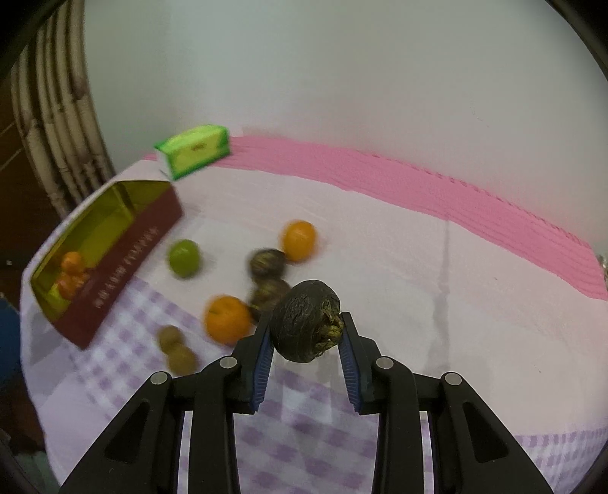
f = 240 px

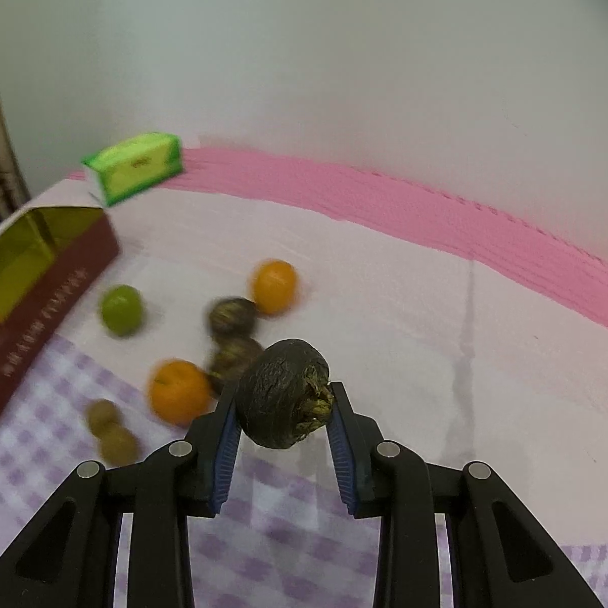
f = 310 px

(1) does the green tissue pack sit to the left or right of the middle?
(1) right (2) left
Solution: 2
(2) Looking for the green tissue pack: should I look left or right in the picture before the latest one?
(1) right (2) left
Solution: 2
